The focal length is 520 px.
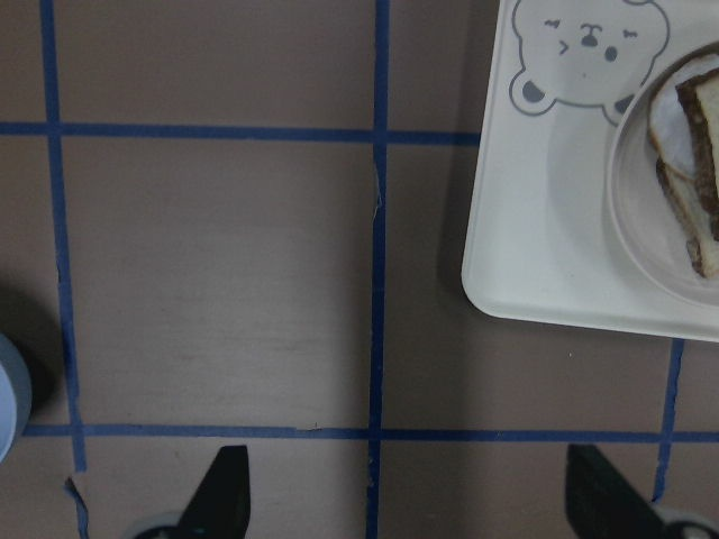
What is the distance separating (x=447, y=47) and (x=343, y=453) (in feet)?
1.070

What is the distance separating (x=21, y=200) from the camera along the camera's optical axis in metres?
0.393

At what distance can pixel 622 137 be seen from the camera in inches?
15.07

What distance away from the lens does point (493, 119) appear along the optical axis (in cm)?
38.7

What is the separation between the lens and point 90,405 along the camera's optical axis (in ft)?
1.371

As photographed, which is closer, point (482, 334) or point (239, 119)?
point (239, 119)

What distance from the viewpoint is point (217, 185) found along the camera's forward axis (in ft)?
1.292

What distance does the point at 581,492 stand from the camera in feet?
0.445

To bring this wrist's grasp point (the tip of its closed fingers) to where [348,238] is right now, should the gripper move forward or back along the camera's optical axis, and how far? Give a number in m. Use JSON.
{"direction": "forward", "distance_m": 0.241}

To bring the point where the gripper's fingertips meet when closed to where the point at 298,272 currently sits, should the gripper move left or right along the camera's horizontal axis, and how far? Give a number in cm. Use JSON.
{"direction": "left", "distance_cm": 6.2}

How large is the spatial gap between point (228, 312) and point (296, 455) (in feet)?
0.427

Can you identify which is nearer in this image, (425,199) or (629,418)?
(425,199)

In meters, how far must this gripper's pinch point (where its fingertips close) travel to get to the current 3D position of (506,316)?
0.258

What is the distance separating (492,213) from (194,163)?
0.749ft

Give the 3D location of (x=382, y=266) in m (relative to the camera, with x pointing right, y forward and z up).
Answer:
(0.016, 0.405, 0.004)

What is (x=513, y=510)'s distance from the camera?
438 millimetres

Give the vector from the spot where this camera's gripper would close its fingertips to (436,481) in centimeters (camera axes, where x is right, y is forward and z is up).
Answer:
(4.9, 27.3, -11.7)

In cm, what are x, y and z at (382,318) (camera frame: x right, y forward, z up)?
(1.6, 41.1, -3.7)

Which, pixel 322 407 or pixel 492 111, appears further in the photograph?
pixel 322 407

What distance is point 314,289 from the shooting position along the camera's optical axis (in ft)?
1.335

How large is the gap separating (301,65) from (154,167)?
134 mm

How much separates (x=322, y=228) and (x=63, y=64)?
0.731 ft

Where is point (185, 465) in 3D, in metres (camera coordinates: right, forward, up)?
(-0.145, 0.427, -0.159)

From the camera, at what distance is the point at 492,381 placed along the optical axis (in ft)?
1.380

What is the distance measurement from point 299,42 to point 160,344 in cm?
25.4
